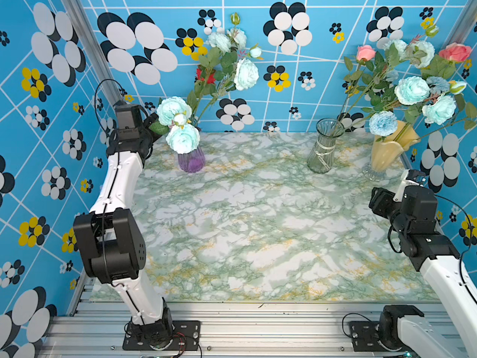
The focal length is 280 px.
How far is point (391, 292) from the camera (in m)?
0.823
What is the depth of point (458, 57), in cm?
87.1
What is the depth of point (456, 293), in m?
0.473
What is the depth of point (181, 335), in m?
0.748
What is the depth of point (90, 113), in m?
0.926
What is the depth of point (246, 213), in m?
0.993
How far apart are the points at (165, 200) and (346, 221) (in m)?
0.656
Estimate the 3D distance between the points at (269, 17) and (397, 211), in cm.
68.0
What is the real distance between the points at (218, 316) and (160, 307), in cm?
22.9
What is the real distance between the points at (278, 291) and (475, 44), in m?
0.961
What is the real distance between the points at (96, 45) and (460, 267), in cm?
115.3
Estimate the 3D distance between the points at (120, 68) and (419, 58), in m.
0.983
